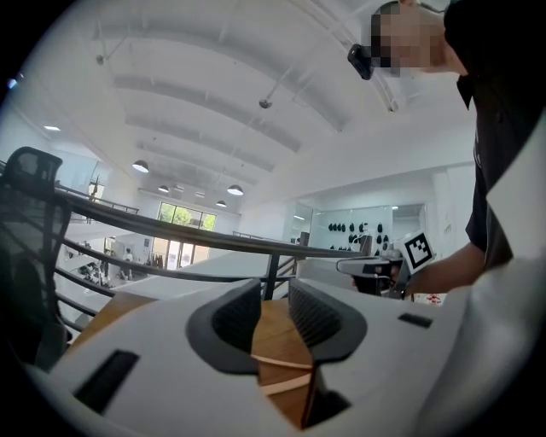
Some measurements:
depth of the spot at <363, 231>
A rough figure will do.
3.4 m

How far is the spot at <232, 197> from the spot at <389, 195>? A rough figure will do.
6.3 m

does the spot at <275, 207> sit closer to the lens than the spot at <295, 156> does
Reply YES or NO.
NO

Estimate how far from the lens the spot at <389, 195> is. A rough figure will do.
2.6 m

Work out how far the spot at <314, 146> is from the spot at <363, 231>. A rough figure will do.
2.9 m

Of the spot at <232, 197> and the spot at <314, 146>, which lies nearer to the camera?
the spot at <314, 146>

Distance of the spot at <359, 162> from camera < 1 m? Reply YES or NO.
NO

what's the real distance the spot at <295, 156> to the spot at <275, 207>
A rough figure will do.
1.9 m

